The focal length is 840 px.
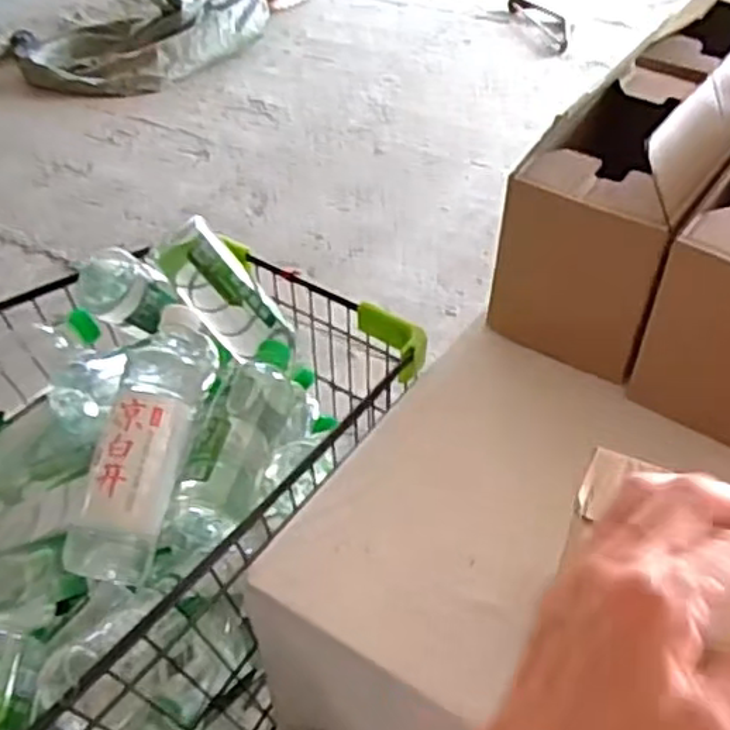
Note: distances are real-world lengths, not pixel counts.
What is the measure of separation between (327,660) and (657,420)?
12.86 inches

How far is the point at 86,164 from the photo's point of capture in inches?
97.25

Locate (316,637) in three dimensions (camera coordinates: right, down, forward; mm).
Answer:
(-33, 187, 568)

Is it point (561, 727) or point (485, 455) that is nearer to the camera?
point (561, 727)

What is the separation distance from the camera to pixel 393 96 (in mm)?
2735

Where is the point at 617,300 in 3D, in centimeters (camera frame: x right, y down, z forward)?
(20.0, -5.1, 65.6)

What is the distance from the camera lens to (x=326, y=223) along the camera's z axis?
2.21 meters

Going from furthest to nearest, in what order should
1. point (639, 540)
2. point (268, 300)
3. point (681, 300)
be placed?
point (268, 300), point (681, 300), point (639, 540)

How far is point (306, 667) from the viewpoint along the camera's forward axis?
59.4 cm

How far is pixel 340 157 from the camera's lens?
8.130ft

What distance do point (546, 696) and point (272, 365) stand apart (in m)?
0.53

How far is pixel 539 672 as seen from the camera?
0.905 feet

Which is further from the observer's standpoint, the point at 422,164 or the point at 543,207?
the point at 422,164

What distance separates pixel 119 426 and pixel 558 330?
36.5 cm

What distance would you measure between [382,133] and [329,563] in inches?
85.13

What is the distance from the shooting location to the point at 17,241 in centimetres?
225.7

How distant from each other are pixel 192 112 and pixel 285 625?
2.42 m

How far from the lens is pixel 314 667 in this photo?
1.930 feet

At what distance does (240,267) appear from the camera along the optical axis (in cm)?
81.8

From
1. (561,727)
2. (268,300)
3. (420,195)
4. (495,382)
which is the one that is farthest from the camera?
(420,195)

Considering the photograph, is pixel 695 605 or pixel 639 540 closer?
pixel 695 605

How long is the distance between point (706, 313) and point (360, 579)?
0.32m

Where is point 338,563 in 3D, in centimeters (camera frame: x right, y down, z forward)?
(-1.8, 14.0, 58.7)
